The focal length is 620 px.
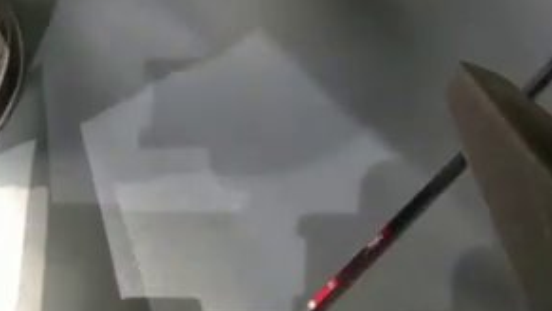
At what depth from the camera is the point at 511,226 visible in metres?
0.108

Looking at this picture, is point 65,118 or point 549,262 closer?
point 549,262

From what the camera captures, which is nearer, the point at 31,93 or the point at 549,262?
the point at 549,262

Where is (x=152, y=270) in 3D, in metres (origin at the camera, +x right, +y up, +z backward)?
(-0.031, -0.028, -0.154)

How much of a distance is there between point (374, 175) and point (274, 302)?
0.140 ft

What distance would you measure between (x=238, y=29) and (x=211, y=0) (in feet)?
0.040

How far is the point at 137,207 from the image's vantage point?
15.9cm

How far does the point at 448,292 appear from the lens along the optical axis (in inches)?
6.49

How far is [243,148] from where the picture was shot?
0.168m

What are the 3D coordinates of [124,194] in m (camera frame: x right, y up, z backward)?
(-0.039, -0.010, -0.159)

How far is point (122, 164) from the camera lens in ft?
0.529

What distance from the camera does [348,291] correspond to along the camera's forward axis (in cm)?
16.1

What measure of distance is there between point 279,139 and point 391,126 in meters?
0.031

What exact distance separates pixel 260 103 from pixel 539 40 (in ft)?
0.276

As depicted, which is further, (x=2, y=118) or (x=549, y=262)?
(x=2, y=118)

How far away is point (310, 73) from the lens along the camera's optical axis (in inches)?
7.01

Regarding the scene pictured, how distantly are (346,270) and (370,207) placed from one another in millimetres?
18

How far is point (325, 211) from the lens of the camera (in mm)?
166

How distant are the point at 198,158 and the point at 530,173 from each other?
8.7 cm

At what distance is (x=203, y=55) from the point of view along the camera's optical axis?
0.574 ft

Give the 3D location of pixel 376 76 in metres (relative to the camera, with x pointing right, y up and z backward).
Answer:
(0.027, 0.023, -0.181)
